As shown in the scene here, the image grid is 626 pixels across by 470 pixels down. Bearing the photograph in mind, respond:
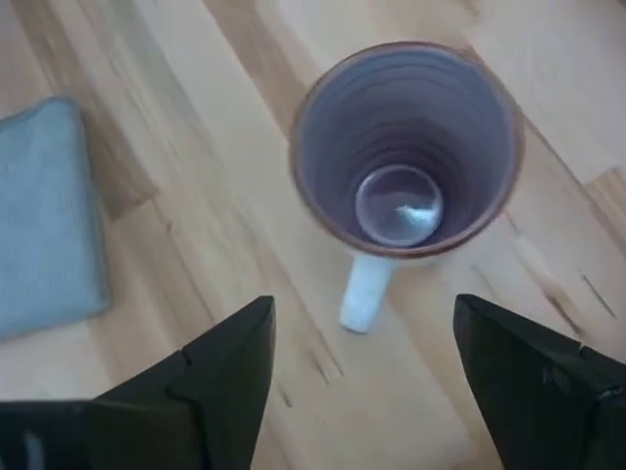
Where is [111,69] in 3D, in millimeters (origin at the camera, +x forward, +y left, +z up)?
(314, 148, 121)

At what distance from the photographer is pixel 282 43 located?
293mm

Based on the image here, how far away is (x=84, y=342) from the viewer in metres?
0.278

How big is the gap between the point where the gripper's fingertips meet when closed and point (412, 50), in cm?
10.9

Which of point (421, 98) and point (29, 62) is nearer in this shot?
point (421, 98)

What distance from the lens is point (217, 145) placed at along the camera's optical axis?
28.7 cm

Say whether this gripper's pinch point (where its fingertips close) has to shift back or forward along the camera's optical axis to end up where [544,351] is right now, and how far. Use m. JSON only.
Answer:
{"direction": "back", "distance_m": 0.038}

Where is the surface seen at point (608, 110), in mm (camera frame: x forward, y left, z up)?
(245, -176, 74)

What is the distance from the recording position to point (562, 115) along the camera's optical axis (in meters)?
0.249

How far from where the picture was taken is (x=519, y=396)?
0.076m

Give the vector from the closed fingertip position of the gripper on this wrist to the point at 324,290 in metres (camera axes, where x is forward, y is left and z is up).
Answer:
(0.148, 0.007, -0.014)

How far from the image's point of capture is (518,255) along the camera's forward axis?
23.9 cm

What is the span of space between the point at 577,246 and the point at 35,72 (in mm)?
394

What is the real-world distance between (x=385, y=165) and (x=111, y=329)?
7.99 inches

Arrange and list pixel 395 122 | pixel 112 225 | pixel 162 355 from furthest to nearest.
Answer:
1. pixel 112 225
2. pixel 162 355
3. pixel 395 122

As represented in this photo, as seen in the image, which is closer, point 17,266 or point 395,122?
point 395,122

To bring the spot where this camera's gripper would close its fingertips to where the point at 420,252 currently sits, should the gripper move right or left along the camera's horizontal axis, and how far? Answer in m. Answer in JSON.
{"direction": "right", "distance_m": 0.025}

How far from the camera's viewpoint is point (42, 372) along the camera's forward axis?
280 mm

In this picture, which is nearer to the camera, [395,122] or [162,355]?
[395,122]

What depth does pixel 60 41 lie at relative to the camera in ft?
1.074

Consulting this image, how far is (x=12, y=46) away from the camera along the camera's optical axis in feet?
1.100

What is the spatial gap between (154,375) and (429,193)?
212 mm

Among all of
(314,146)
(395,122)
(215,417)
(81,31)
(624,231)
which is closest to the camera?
(215,417)

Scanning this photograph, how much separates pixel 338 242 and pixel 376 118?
7.6 centimetres

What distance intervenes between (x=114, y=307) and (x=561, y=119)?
0.998ft

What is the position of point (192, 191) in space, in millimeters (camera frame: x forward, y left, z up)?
(284, 80, 29)

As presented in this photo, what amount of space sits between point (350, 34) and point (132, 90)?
160 mm
